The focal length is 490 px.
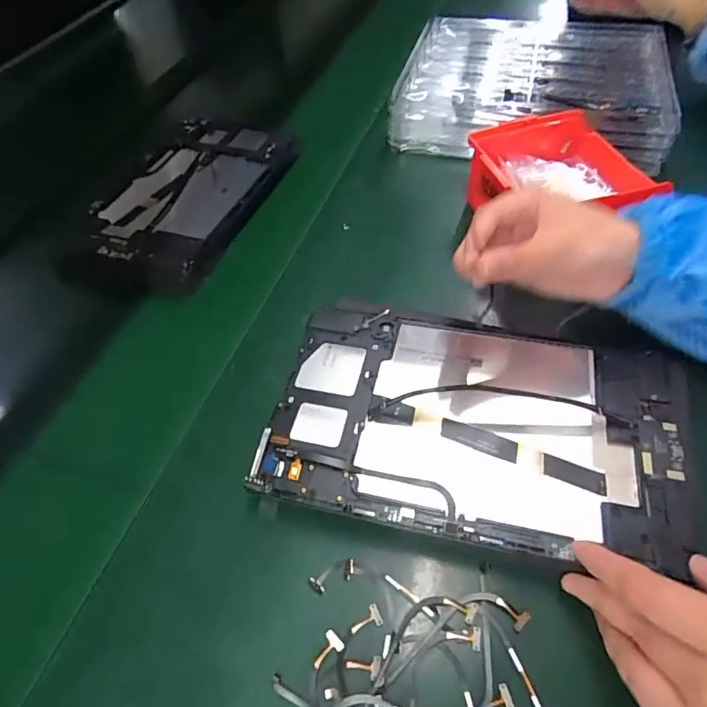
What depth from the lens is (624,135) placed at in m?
0.47

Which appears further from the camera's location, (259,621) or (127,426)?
(127,426)

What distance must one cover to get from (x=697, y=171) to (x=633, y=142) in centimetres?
16.6

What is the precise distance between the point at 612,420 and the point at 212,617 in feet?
0.88

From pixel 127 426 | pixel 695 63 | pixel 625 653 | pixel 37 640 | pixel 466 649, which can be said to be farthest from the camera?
pixel 695 63

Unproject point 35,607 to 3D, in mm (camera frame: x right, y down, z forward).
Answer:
(-187, 149, 291)

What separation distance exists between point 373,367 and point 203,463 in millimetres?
140

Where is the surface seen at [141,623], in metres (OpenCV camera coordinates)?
(-0.125, 0.159, 0.290)

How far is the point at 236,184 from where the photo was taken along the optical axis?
51.7 centimetres

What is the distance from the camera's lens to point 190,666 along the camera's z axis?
10.87 inches

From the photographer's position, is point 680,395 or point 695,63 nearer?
point 680,395

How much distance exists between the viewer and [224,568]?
1.012ft

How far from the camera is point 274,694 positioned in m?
0.25

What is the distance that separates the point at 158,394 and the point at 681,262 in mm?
367

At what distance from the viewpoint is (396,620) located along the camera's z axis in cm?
26.5

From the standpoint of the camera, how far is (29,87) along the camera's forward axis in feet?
2.60

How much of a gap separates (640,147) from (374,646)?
486mm

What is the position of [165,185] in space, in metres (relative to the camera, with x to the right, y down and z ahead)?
(-0.196, -0.175, 0.516)

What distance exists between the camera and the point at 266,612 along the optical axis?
0.28 metres

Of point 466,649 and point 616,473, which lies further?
point 616,473

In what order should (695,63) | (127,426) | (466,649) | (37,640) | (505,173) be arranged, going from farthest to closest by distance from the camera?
(695,63) → (505,173) → (127,426) → (37,640) → (466,649)

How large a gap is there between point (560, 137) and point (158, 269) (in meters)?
0.39

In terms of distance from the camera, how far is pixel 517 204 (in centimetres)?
30.7
